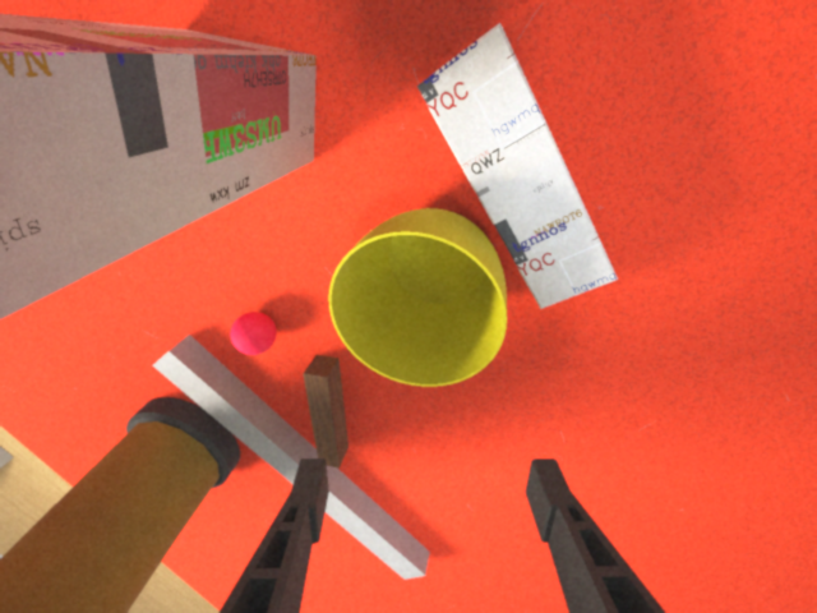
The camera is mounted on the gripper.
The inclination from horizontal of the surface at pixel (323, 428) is 0 deg.
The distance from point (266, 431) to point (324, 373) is 8 centimeters.
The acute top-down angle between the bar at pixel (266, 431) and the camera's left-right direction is 50 deg.
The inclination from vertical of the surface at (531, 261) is 90 deg.
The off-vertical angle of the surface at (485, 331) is 6 deg.
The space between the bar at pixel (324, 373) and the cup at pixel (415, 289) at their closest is 6 centimeters.
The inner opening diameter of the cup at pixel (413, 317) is 7 centimeters.
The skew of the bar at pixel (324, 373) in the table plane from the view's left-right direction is 90 deg.
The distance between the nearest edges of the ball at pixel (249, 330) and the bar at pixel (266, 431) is 5 centimeters.
